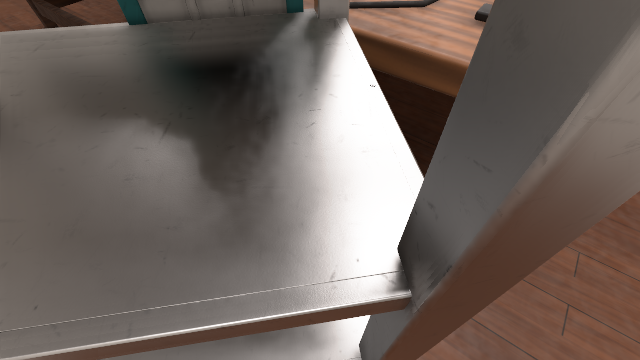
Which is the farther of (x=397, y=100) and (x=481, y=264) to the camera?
(x=397, y=100)

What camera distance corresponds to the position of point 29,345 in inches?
5.66

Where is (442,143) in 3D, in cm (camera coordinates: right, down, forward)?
(4.3, -1.3, 10.5)

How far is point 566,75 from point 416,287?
0.117 metres

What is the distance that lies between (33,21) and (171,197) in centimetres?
365.6

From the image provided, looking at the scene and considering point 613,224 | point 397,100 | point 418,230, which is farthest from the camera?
point 397,100

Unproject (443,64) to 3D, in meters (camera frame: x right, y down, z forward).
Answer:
(0.241, -0.226, 0.583)

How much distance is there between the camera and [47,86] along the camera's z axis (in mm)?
286

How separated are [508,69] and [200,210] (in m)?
0.177

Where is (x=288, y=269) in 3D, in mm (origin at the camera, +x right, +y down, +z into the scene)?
(-17, 50, 165)

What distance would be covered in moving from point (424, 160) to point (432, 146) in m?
0.116

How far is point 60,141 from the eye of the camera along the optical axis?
235mm

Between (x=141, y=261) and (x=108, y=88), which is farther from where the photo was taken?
(x=108, y=88)

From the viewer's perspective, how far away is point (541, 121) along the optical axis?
2.48 inches

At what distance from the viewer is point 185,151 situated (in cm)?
22.6

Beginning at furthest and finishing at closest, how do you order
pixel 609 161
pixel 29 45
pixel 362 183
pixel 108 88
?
1. pixel 29 45
2. pixel 108 88
3. pixel 362 183
4. pixel 609 161

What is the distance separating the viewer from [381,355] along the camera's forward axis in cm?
24.8

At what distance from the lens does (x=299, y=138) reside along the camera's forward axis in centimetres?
23.3

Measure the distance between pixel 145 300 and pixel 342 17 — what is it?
36.7cm

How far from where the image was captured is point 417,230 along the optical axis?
13.8 cm

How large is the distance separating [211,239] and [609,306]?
140.1 centimetres

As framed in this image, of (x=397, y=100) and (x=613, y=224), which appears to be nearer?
(x=613, y=224)

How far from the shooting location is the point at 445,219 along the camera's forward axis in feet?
0.361
